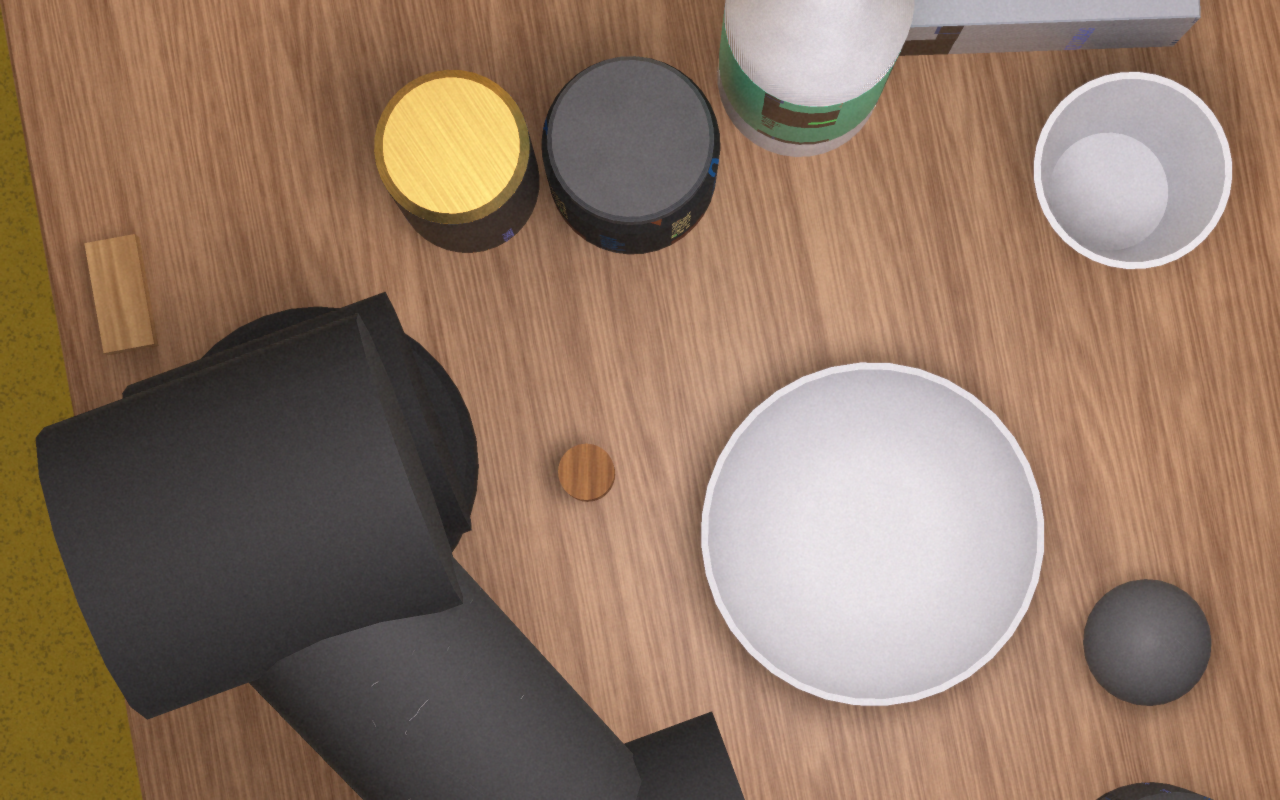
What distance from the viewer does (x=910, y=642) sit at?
1412 mm

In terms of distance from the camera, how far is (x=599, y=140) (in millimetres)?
1330

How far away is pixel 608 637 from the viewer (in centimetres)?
142.5

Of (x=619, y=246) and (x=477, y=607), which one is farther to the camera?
(x=619, y=246)

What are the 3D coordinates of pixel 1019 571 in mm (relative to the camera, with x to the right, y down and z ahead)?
(170, 77, 1395)

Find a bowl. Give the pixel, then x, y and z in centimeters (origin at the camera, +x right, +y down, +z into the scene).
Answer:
[872, 534], at (10.6, 6.2, 142.4)

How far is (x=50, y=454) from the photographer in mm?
1060

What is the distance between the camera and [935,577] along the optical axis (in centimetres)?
142.2

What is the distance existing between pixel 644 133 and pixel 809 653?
0.826ft

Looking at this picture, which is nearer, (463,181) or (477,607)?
(477,607)

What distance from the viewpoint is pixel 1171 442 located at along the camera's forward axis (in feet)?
4.690

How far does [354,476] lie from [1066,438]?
1.598 ft

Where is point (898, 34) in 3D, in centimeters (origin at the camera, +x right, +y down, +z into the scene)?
(10.3, -14.6, 124.6)

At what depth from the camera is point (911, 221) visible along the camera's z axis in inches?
56.55

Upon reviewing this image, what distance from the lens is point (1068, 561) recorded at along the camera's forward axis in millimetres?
1426

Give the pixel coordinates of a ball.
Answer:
[1147,642]

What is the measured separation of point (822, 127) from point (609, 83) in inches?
3.75

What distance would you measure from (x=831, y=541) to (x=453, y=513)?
20.6cm
